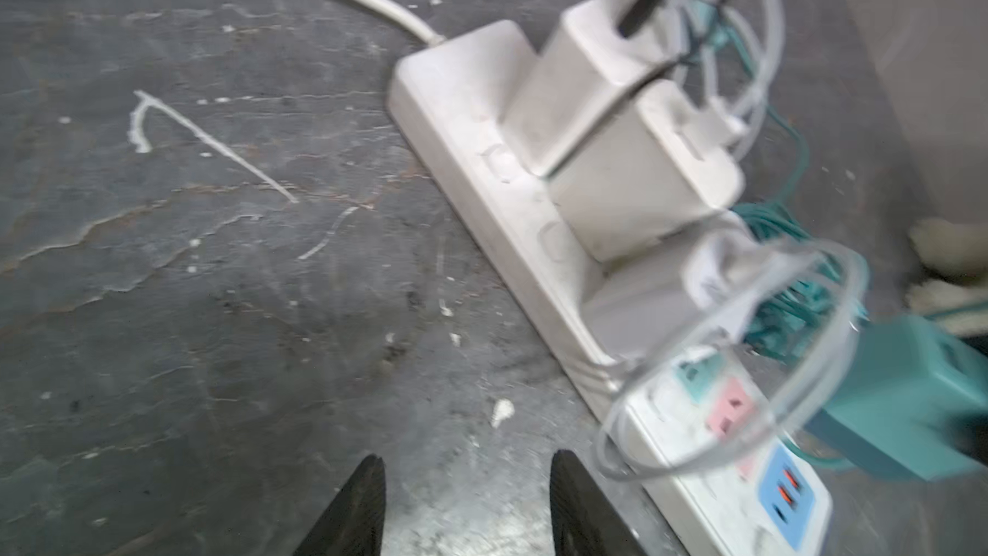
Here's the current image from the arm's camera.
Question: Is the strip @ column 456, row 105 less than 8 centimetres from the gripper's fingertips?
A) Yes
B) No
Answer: B)

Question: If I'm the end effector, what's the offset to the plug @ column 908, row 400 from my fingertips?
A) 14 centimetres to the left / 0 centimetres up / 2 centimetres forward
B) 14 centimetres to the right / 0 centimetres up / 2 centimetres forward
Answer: B)

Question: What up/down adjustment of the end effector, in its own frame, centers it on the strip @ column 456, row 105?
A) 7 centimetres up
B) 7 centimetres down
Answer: A)

